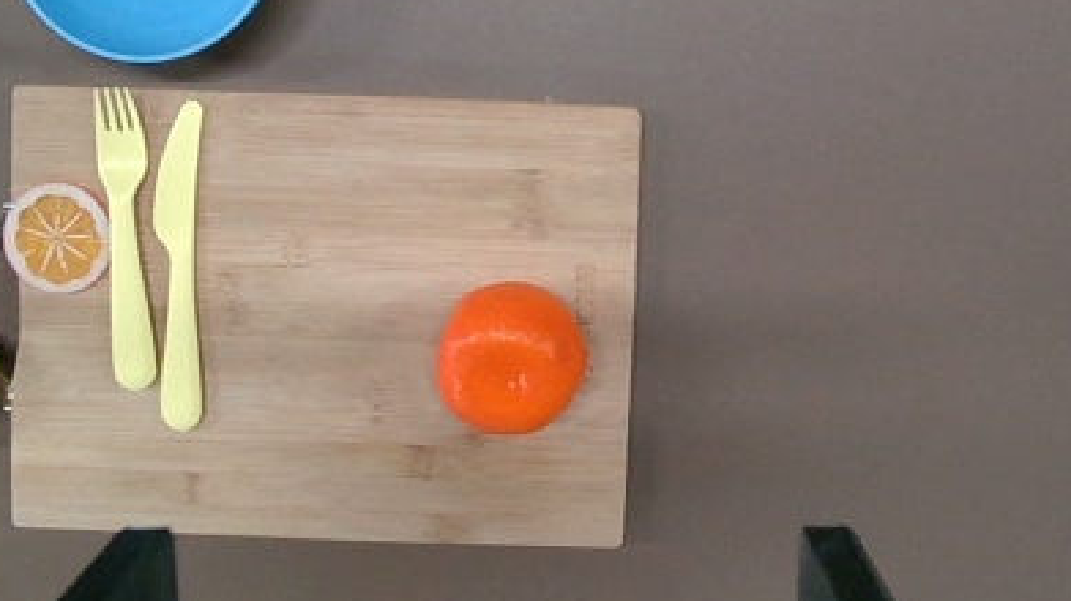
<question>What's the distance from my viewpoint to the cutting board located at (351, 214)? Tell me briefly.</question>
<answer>Depth: 557 millimetres.</answer>
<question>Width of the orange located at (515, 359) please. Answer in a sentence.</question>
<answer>It's about 70 millimetres across.</answer>
